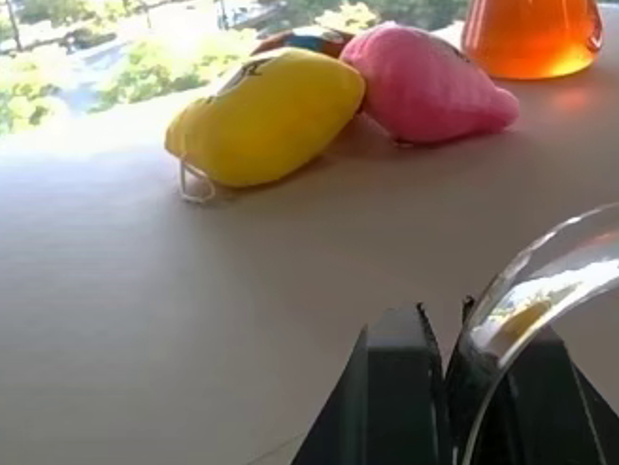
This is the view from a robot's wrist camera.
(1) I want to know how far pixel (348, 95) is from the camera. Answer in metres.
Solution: Along the camera's viewing axis, pixel (348, 95) is 0.387 metres out.
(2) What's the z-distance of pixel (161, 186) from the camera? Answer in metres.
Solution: Relative to the camera, pixel (161, 186) sits at a depth of 0.411 metres.
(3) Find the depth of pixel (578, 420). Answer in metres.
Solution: Along the camera's viewing axis, pixel (578, 420) is 0.068 metres out.
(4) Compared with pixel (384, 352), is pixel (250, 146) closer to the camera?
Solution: No.
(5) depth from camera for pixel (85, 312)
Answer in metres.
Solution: The distance from the camera to pixel (85, 312) is 0.293 metres.
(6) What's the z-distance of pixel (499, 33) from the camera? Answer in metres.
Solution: From where the picture was taken, pixel (499, 33) is about 0.492 metres away.
